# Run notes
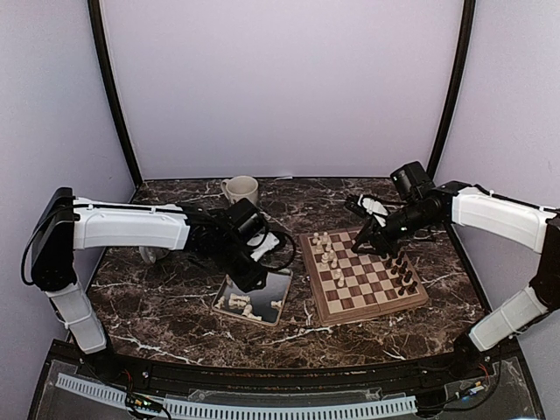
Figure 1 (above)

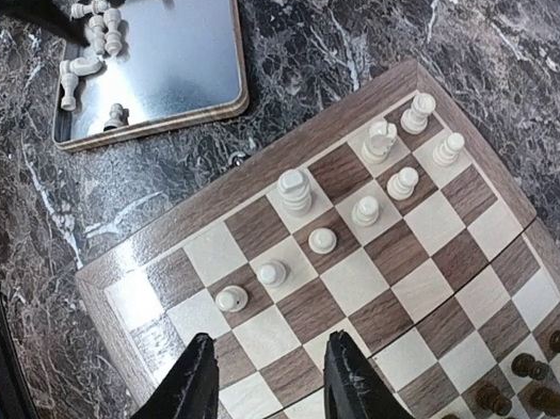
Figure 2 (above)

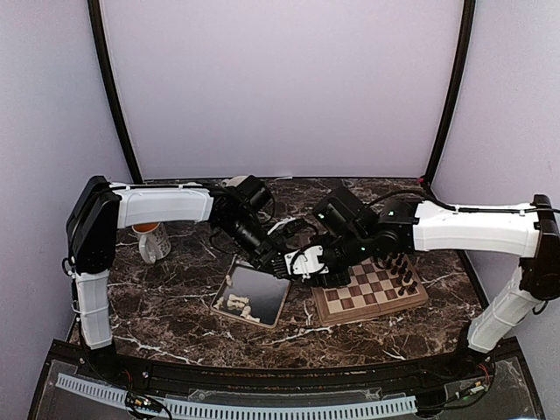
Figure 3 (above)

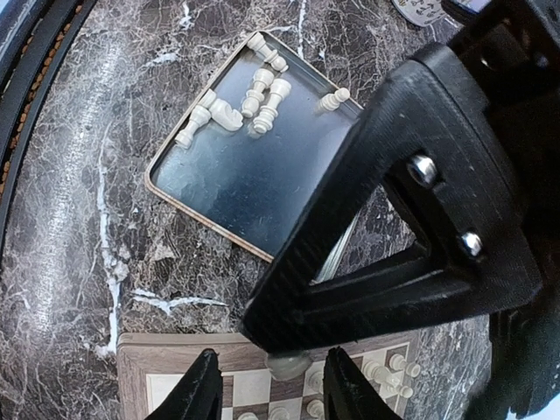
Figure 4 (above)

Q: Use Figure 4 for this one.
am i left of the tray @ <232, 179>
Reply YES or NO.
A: NO
